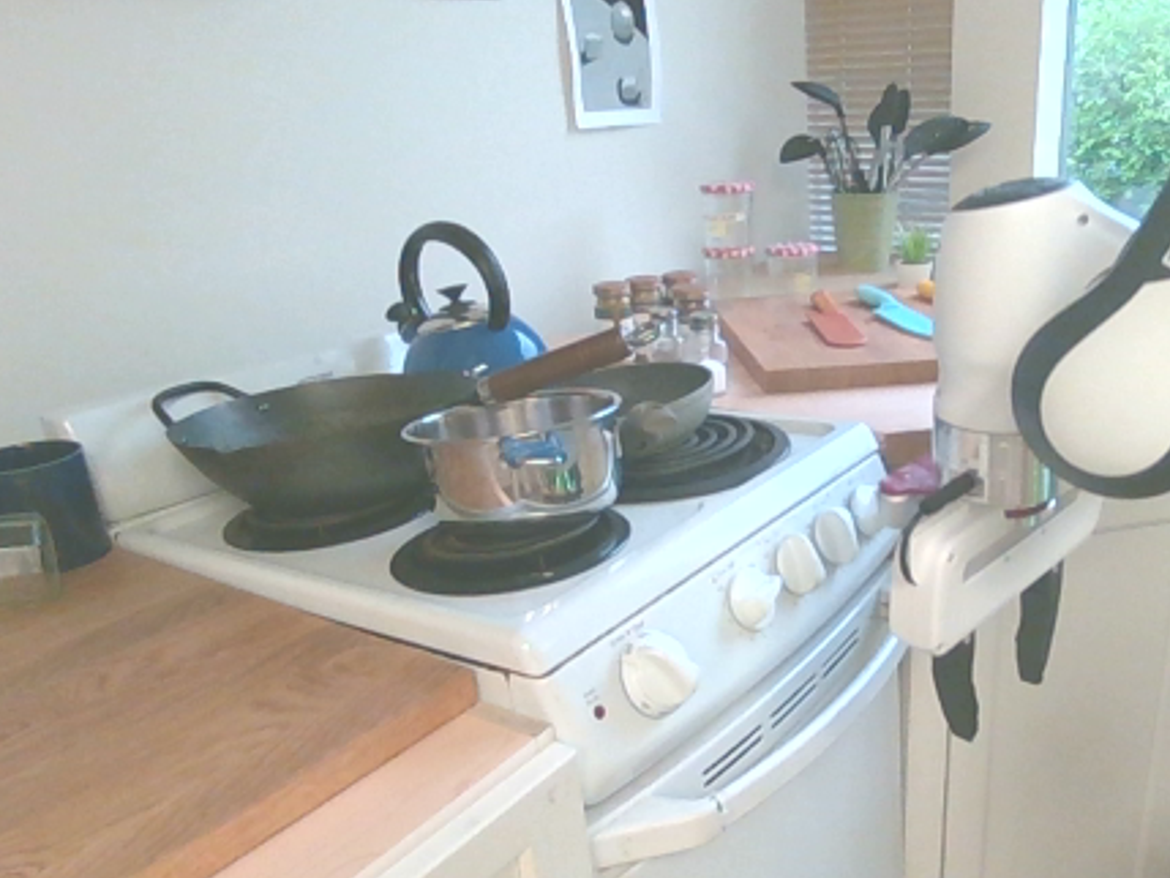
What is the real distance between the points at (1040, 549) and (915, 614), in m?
0.120
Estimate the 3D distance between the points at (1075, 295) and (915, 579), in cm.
18.2
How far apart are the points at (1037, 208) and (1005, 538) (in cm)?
20.3
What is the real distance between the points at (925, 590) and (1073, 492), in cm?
16.1
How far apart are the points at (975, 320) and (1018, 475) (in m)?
0.097
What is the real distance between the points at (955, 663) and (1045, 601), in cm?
10.2
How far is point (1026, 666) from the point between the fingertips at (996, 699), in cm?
4.0
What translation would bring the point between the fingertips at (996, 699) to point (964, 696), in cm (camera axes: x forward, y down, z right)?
-5.6, -1.1, -3.5
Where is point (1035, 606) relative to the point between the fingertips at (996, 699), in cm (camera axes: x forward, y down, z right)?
-0.5, -6.6, 2.5
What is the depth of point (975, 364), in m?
0.607
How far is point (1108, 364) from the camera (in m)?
0.485
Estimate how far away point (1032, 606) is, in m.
0.753
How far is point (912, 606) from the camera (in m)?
0.636
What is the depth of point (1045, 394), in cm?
50.7
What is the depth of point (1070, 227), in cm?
57.1
